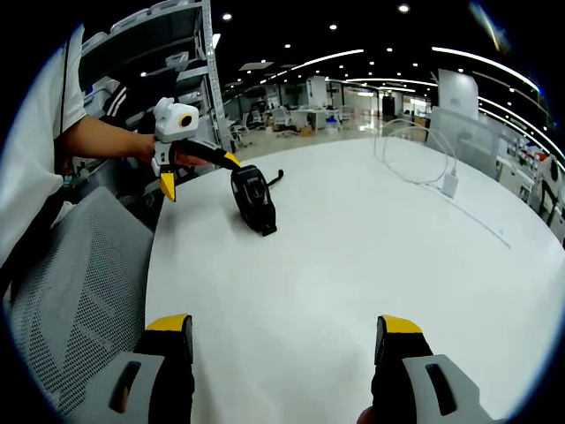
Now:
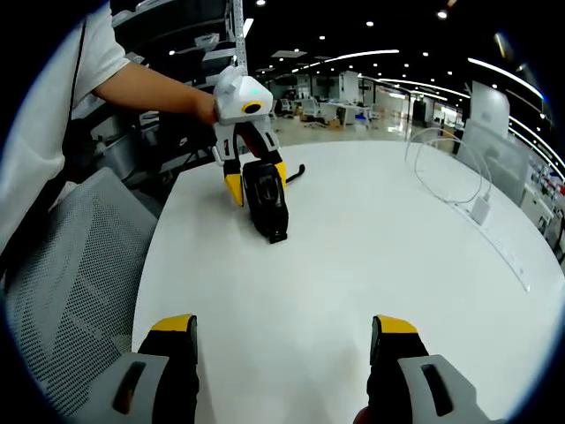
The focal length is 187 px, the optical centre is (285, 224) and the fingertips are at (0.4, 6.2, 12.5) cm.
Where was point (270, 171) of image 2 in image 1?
[256, 174]
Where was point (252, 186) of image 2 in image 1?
[241, 188]
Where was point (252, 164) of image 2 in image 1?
[238, 171]
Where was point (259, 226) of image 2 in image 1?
[250, 222]
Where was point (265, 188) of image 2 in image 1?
[253, 188]
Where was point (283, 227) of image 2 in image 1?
[272, 221]
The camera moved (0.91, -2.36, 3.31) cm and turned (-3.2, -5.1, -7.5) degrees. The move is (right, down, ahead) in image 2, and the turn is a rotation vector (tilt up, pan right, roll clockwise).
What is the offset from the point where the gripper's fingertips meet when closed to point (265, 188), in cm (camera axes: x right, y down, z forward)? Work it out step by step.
Same point in image 1: (253, 188)
Lens distortion: small
Without the rotation = (253, 188) rotated by (3.2, 5.1, 7.5) degrees = (275, 175)
Shift in y = 175 - 188 = -13 px
Pixels from centre = 175 - 224 = -49 px
Depth = (focal length * move down - pixels from centre * move ahead) / shift = (187 * (-2.36) - (-49) * 3.31) / (-13) = (-441.32 - (-162.19)) / (-13) = -279.13 / (-13) = 21.5 cm
Right of the camera = (x - centre x) * depth / focal length = (265 - 285) * 21.5 / 187 = -2.3 cm
Down from the camera = (y - centre y) * depth / focal length = (188 - 224) * 21.5 / 187 = -4.1 cm
Offset = (right, down, depth) - fingertips = (-2.3, -4.1, 21.5) - (0.4, 6.2, 12.5) = (-2.7, -10.3, 9.0) cm
Between the fingers? no
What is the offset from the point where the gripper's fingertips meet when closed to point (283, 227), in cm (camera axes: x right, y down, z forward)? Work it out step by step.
Same point in image 1: (272, 221)
Lens distortion: small
Without the rotation = (272, 221) rotated by (3.2, 5.1, 7.5) degrees = (290, 210)
Shift in y = 210 - 227 = -17 px
Pixels from centre = 210 - 224 = -14 px
Depth = (focal length * move down - pixels from centre * move ahead) / shift = (187 * (-2.36) - (-14) * 3.31) / (-17) = (-441.32 - (-46.34)) / (-17) = -394.98 / (-17) = 23.2 cm
Right of the camera = (x - centre x) * depth / focal length = (283 - 285) * 23.2 / 187 = -0.2 cm
Down from the camera = (y - centre y) * depth / focal length = (227 - 224) * 23.2 / 187 = 0.4 cm
Offset = (right, down, depth) - fingertips = (-0.2, 0.4, 23.2) - (0.4, 6.2, 12.5) = (-0.6, -5.8, 10.7) cm
Between the fingers? no
